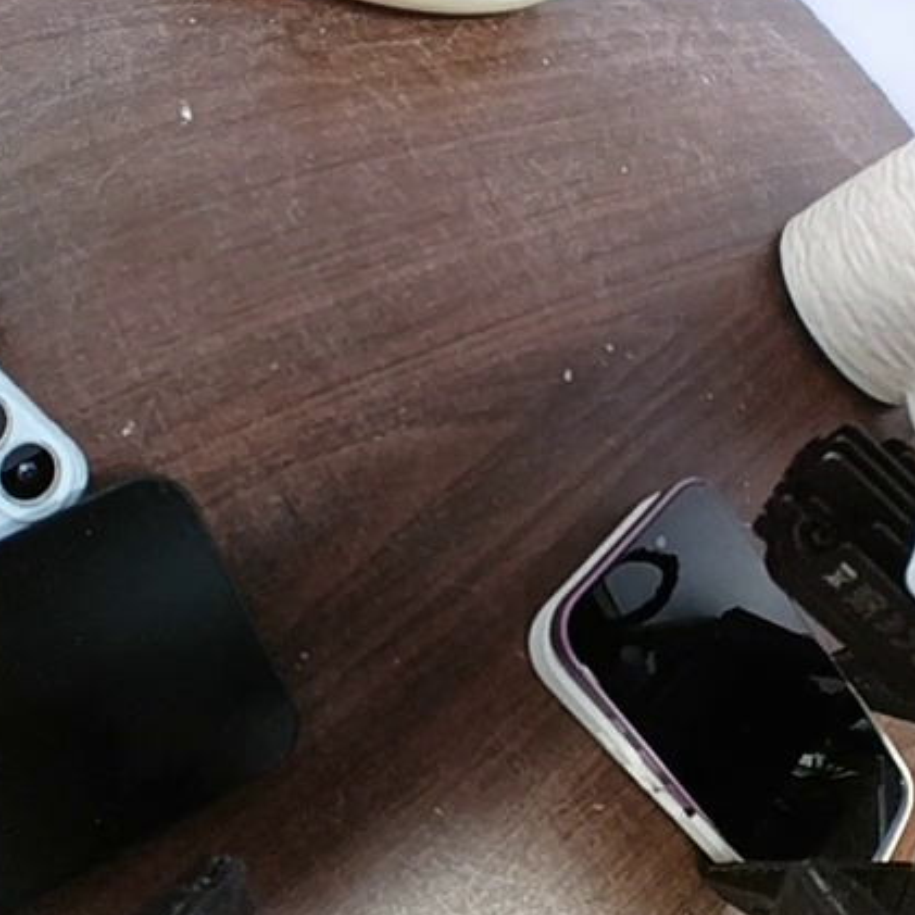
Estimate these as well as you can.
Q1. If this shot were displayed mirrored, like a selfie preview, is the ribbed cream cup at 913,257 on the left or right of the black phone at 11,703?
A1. left

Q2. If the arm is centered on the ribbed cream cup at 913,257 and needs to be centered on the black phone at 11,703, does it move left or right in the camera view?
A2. left

